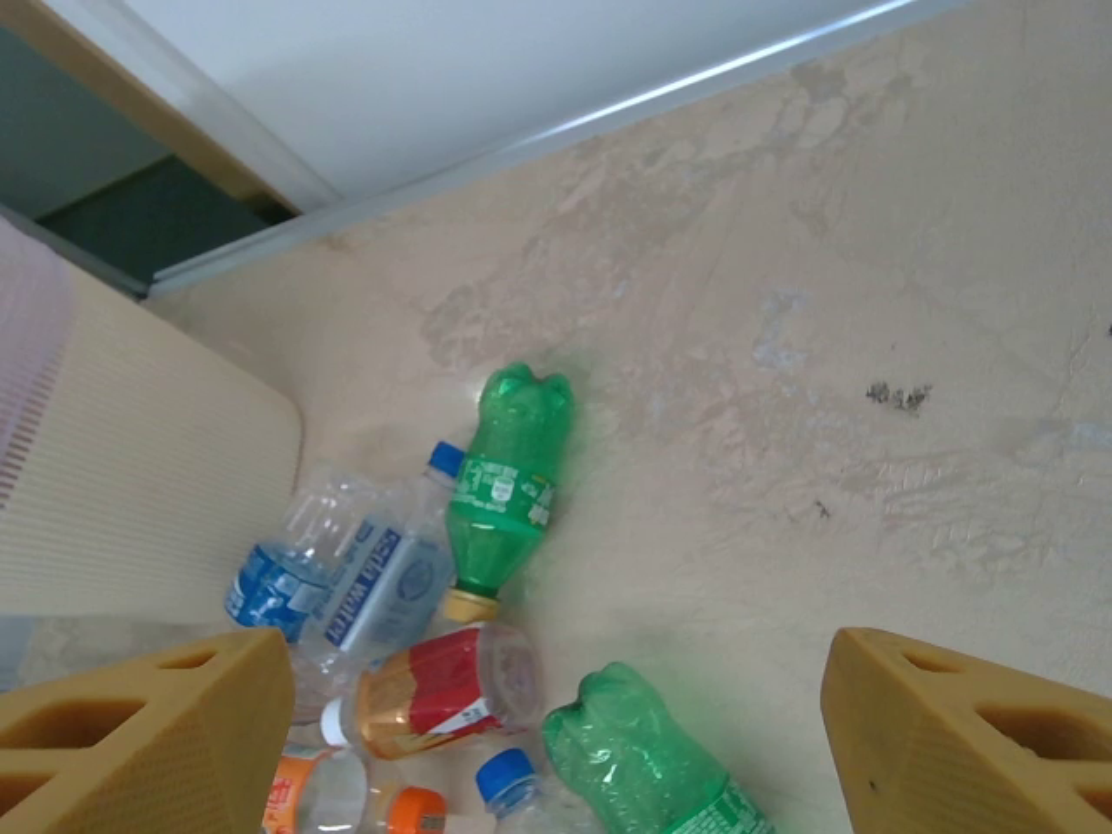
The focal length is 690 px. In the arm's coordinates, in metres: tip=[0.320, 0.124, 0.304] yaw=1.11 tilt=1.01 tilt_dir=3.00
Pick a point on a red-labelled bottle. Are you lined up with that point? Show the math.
Red-labelled bottle: at (435, 685)
Spot straight below the gripper: (839, 730)
Error right in the image ~ -0.193 m
Error up in the image ~ 0.022 m
Image right, in the arm's axes = (cos(yaw), sin(yaw)) = (cos(1.11), sin(1.11)) = (0.445, 0.896)
Image up, in the arm's axes = (-sin(yaw), cos(yaw)) = (-0.896, 0.445)
Move = error right * image right + error up * image up = -0.193 * (0.445, 0.896) + 0.022 * (-0.896, 0.445) = (-0.106, -0.163) m
New position = tip + move = (0.320, 0.124) + (-0.106, -0.163) = (0.214, -0.039) m
Length of the move = sqrt((-0.106)**2 + (-0.163)**2) = 0.194 m
Lined up (within 0.02 m)? 0.194 >= 0.02, so no
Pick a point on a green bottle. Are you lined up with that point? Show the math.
Green bottle: at (503, 487)
Spot straight below the gripper: (839, 730)
Error right in the image ~ -0.156 m
Error up in the image ~ 0.129 m
Image right, in the arm's axes = (cos(yaw), sin(yaw)) = (cos(1.11), sin(1.11)) = (0.445, 0.896)
Image up, in the arm's axes = (-sin(yaw), cos(yaw)) = (-0.896, 0.445)
Move = error right * image right + error up * image up = -0.156 * (0.445, 0.896) + 0.129 * (-0.896, 0.445) = (-0.185, -0.082) m
New position = tip + move = (0.320, 0.124) + (-0.185, -0.082) = (0.135, 0.042) m
Length of the move = sqrt((-0.185)**2 + (-0.082)**2) = 0.202 m
Lined up (within 0.02 m)? 0.202 >= 0.02, so no
